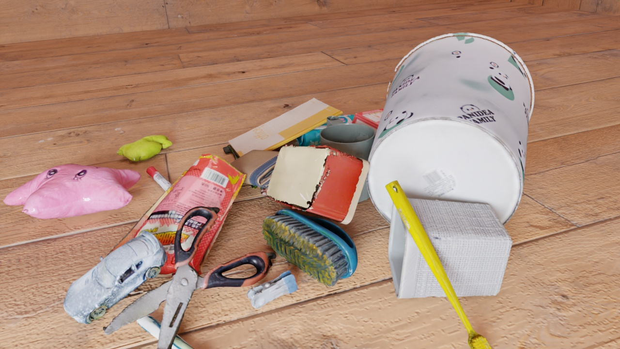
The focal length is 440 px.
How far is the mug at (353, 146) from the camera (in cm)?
70.9
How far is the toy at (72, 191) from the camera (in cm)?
67.4
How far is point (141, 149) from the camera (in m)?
0.869
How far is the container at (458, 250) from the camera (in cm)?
50.4
